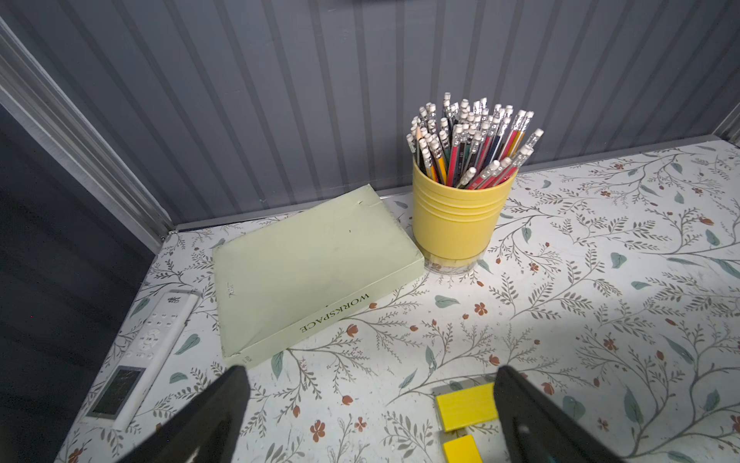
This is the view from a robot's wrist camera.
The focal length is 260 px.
<question>The pale green book — how wide is it in reality?</question>
<answer>17.8 centimetres</answer>
<question>From where this photo was taken, how far away is the yellow pencil cup?</question>
<answer>29.6 centimetres</answer>
<question>Estimate the actual length of the pale green book.</question>
<answer>26.9 centimetres</answer>
